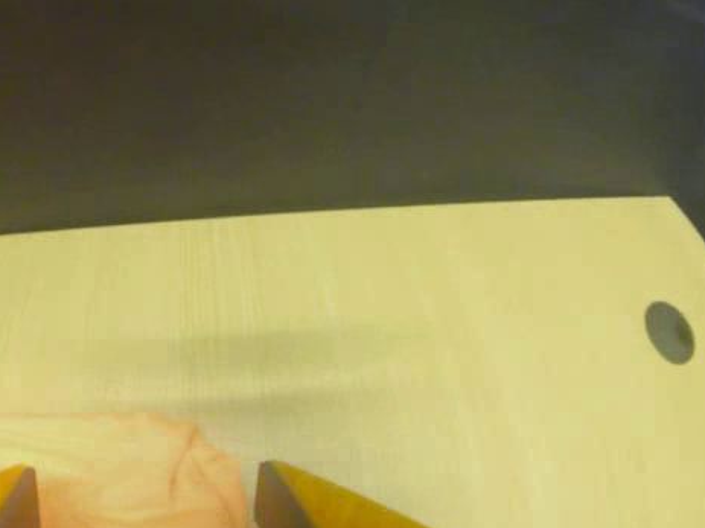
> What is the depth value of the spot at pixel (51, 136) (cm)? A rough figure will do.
approx. 22 cm
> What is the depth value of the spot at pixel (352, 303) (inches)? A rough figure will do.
approx. 14 in
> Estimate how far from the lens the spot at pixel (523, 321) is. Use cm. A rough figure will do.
approx. 37 cm
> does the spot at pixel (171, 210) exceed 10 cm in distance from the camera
yep
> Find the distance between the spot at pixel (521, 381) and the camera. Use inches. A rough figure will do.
approx. 13 in
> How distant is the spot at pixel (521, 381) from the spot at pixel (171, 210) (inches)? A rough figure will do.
approx. 11 in
